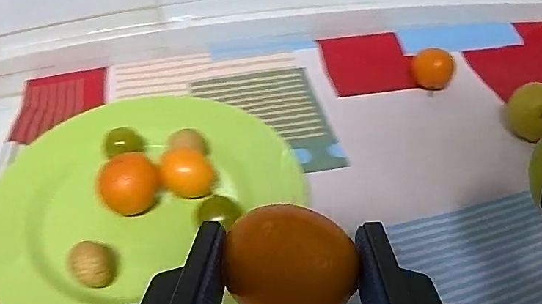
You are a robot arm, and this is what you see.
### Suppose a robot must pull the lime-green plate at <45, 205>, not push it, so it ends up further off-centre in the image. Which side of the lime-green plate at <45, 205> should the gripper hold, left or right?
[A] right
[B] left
B

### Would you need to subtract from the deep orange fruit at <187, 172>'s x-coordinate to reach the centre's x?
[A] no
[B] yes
A

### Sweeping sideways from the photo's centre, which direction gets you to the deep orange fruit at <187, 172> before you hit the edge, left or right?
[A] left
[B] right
A

